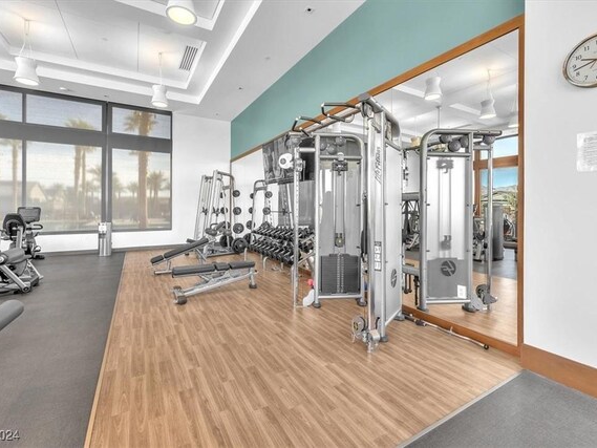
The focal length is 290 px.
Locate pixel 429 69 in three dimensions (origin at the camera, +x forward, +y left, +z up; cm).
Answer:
(296, -135, 158)

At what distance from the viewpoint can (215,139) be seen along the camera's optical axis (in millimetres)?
9156

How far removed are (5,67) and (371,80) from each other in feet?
23.8

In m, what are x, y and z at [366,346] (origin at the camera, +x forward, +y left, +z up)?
(2.48, -0.59, -1.06)

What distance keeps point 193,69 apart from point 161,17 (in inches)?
78.7

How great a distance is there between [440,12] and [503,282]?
3692 mm

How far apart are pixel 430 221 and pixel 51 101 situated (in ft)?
29.2

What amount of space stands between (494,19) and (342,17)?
2.31 m

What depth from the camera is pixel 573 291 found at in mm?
1909

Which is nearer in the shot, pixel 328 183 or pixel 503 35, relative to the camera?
pixel 503 35

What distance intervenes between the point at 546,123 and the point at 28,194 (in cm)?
947

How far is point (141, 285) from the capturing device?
4393 mm

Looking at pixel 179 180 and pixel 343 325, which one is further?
pixel 179 180

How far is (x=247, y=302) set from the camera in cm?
365

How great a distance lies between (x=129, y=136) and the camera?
25.8 ft

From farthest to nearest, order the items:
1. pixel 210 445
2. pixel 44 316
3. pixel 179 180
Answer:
1. pixel 179 180
2. pixel 44 316
3. pixel 210 445

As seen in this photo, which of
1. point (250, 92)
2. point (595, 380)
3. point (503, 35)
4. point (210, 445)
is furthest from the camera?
point (250, 92)

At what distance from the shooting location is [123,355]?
2.31 meters

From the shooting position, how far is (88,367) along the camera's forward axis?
2.17 meters

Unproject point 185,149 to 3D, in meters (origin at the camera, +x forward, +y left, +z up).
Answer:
(8.67, 3.45, 2.26)

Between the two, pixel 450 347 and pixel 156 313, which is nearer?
pixel 450 347

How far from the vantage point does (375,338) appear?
94.3 inches

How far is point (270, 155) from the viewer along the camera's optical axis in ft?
21.2
